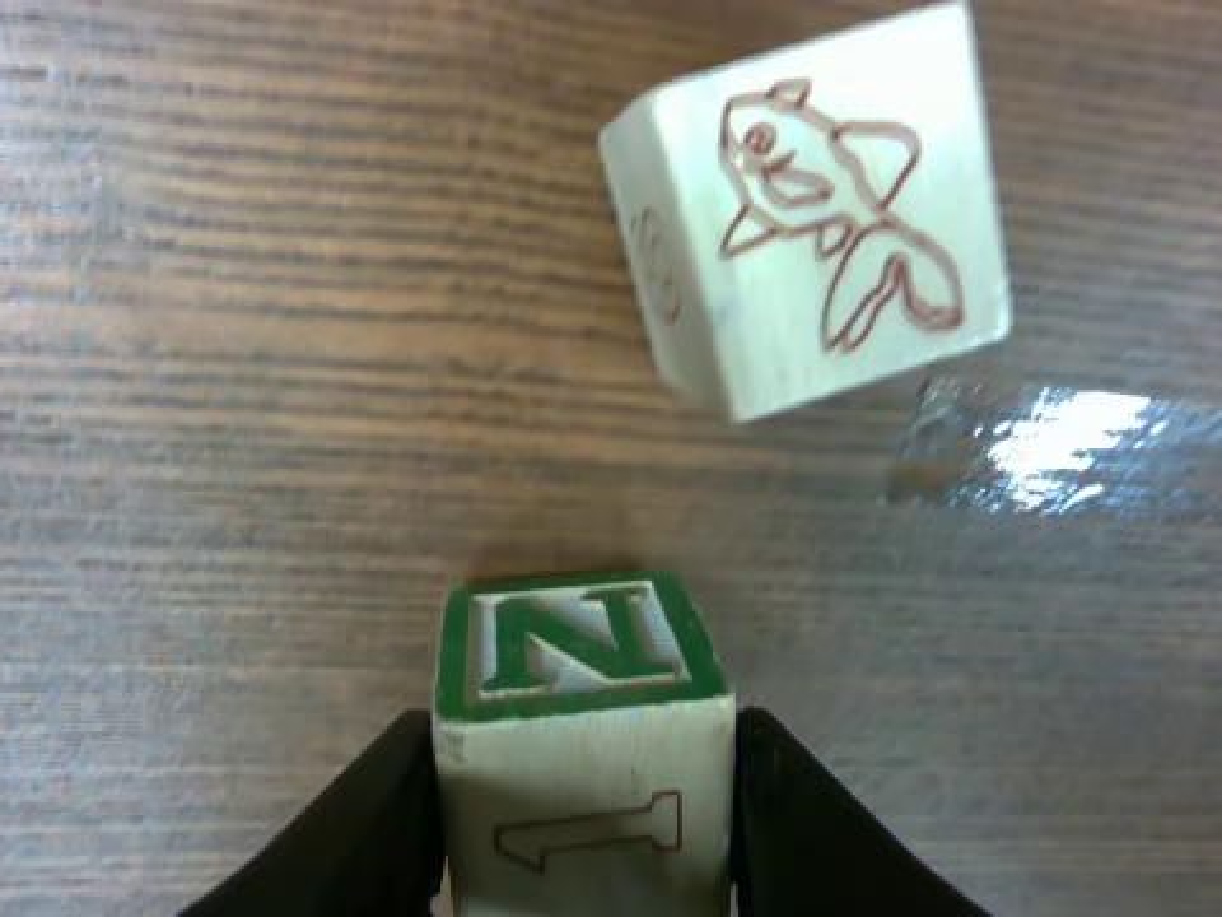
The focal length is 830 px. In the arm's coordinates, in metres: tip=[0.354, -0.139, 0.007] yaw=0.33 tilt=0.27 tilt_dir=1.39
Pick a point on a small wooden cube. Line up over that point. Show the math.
Small wooden cube: pixel (581, 704)
Going straight down, the gripper lands at: (584, 753)
Error right in the image ≈ -0.001 m
Error up in the image ≈ 0.011 m
Image right, in the arm's axes = (cos(yaw), sin(yaw)) = (cos(0.33), sin(0.33)) = (0.946, 0.324)
Image up, in the arm's axes = (-sin(yaw), cos(yaw)) = (-0.324, 0.946)
Move = error right × image right + error up × image up = -0.001 × (0.946, 0.324) + 0.011 × (-0.324, 0.946) = (-0.005, 0.010) m
New position = tip + move = (0.354, -0.139) + (-0.005, 0.010) = (0.349, -0.129) m
Distance to move = √((-0.005)² + 0.010²) = 0.011 m
Lined up before moving (within 0.02 m)? 0.011 < 0.02, so yes
